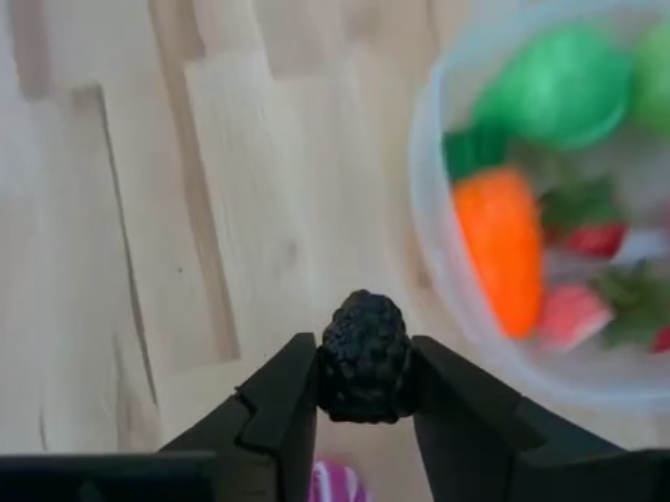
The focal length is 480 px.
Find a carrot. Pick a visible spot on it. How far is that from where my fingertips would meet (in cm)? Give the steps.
Where the fingertips would meet: pixel (362, 355), depth: about 11.0 cm
Carrot: pixel (493, 198), depth: about 19.1 cm
Forward = object depth - fingertip depth = 19.1 - 11.0 = 8.1 cm
Right of the fingertips: about 6.0 cm
Down from the fingertips: about -4.8 cm
Total distance = sqrt(forward^2 + right^2 + down^2) = sqrt(8.1^2 + 6.0^2 + (-4.8)^2) = 11.2 cm
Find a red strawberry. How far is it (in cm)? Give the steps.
Pixel: (575, 312)
Opposite edges: (538, 333), (597, 296)
Size in the image = sqrt((597 - 538)^2 + (333 - 296)^2) = 70 px
True size: about 2.9 cm
Distance from the camera = focal length * true size / size in the image = 480 * 2.9 / 70 = 19.9 cm
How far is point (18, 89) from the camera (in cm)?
25.1
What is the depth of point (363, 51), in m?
0.25
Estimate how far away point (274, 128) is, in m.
0.24
